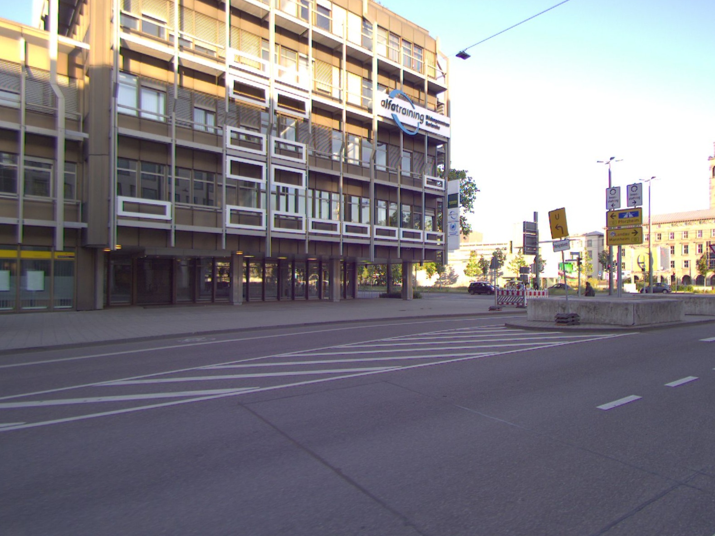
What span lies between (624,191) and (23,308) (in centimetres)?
2725

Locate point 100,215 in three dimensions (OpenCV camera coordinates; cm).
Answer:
(-1172, -230, 2123)

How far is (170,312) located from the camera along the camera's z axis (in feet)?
70.0

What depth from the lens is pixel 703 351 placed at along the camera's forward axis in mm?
8582

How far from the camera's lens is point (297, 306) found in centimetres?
2609

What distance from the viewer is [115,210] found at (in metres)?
20.6

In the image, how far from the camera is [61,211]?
2243cm

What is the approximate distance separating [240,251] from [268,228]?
4202mm

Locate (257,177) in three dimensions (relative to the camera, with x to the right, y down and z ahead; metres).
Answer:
(-5.41, -4.74, 24.87)

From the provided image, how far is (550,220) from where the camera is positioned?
46.5 feet

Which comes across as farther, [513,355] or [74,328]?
[74,328]

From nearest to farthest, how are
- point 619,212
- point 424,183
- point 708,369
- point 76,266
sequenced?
point 708,369 → point 619,212 → point 76,266 → point 424,183

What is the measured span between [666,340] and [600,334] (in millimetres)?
1416

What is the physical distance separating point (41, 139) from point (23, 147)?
0.80m

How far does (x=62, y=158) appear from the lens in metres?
22.7

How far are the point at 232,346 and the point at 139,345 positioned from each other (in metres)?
2.21

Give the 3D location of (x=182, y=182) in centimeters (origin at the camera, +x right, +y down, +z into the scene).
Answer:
(-1050, -498, 2762)

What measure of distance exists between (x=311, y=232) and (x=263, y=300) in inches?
237

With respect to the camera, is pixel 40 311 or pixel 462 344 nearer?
pixel 462 344

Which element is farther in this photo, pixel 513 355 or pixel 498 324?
pixel 498 324

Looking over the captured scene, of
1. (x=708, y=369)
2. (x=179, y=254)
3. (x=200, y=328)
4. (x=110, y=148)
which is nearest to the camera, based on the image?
(x=708, y=369)

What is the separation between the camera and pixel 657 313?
14.0m

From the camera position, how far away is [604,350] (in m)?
8.66
